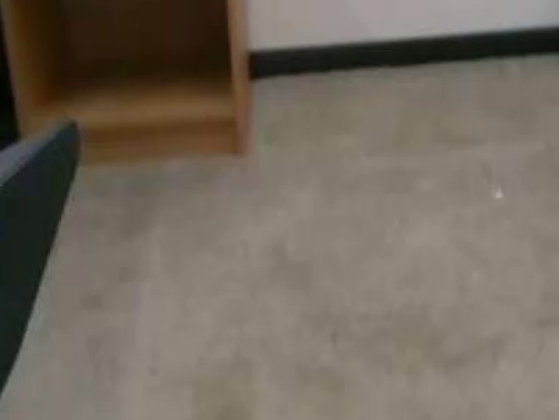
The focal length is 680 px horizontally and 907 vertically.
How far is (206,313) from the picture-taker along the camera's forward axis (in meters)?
0.89

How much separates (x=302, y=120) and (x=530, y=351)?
0.64 m

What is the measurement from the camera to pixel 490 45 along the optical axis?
4.896 feet

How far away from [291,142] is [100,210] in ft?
1.16

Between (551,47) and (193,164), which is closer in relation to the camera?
(193,164)

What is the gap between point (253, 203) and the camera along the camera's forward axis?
1092mm

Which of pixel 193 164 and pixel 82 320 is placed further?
pixel 193 164

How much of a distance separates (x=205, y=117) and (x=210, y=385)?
508mm

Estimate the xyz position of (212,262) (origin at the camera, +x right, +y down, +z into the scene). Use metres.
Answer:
(-0.094, 0.053, 0.976)

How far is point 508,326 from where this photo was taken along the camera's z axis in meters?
0.82

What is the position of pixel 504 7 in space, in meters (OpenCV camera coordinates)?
(0.496, -0.335, 1.468)

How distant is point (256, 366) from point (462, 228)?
369 millimetres

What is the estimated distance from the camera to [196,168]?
1.20 meters

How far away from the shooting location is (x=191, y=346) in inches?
33.15

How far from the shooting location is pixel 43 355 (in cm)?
84.7

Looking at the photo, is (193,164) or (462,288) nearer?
(462,288)

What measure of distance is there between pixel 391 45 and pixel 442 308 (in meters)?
0.73

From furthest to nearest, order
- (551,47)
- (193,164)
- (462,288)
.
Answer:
(551,47), (193,164), (462,288)

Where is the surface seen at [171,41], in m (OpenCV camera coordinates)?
(-0.227, -0.270, 1.436)

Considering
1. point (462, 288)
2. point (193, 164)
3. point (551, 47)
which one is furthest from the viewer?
point (551, 47)

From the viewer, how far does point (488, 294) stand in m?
0.88

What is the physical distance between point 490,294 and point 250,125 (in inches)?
22.80

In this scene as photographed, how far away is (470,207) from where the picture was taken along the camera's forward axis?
103.7cm
